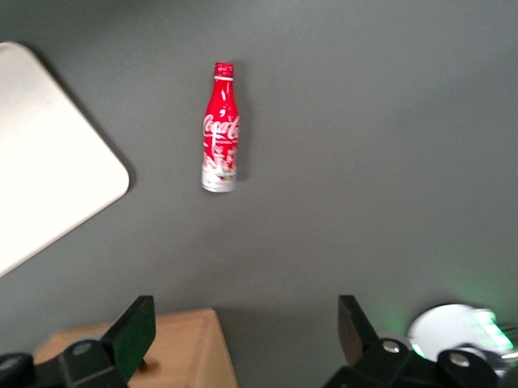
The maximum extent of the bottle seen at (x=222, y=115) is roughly 18.7cm.
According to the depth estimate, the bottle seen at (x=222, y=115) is 44.6cm from the camera.
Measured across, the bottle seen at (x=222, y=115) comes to 5.2cm.
